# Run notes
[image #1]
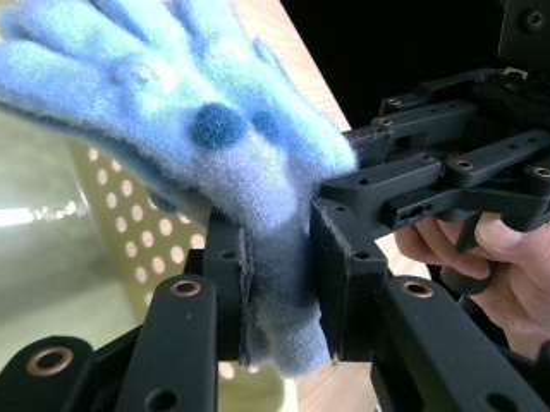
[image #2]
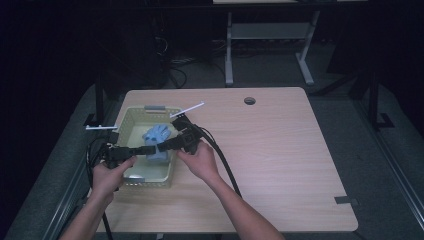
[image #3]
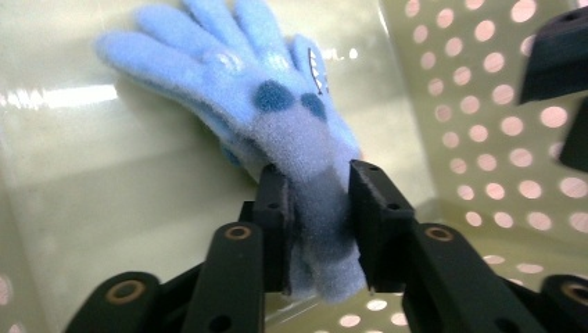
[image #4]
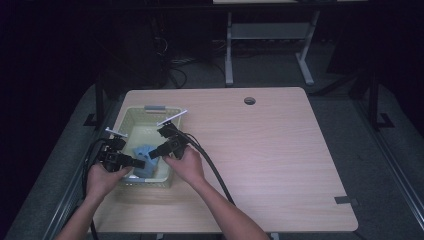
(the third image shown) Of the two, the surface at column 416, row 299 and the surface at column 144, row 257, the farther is the surface at column 144, row 257.
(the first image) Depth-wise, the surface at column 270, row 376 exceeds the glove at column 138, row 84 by 0.09 meters.
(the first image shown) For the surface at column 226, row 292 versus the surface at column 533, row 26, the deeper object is the surface at column 533, row 26.
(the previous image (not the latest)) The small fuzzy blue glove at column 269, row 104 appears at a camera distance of 0.08 meters.
